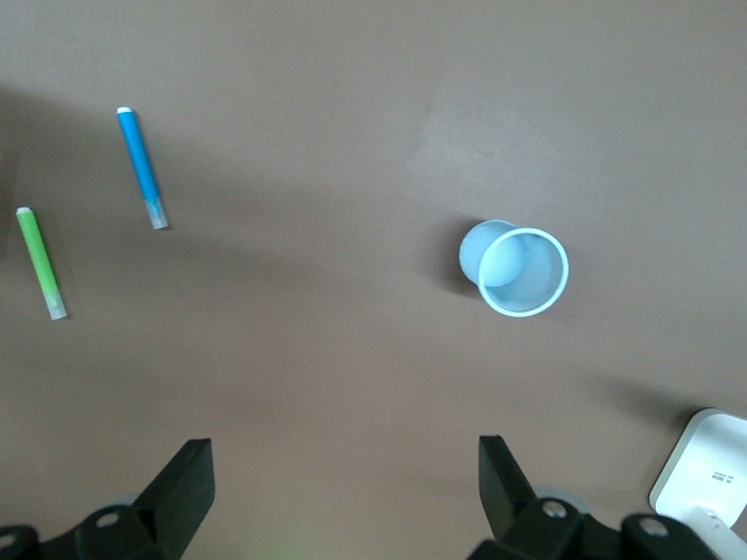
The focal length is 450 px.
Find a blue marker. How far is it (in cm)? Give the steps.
Pixel: (125, 116)
Edge pixels: (123, 107), (160, 228)
Span in pixels = √((160 - 123)² + (228 - 107)²) = 127 px
Actual span ≈ 13.0 cm
Depth = focal length · actual span / span in pixels = 450 · 13.0 / 127 = 46.1 cm
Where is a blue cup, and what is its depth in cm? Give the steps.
Pixel: (517, 265)
Edge pixels: (459, 256), (566, 283)
Span in pixels = √((566 - 459)² + (283 - 256)²) = 110 px
Actual span ≈ 12.2 cm
Depth = focal length · actual span / span in pixels = 450 · 12.2 / 110 = 49.9 cm
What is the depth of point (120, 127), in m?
0.49
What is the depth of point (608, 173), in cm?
50.5
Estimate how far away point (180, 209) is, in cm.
51.1
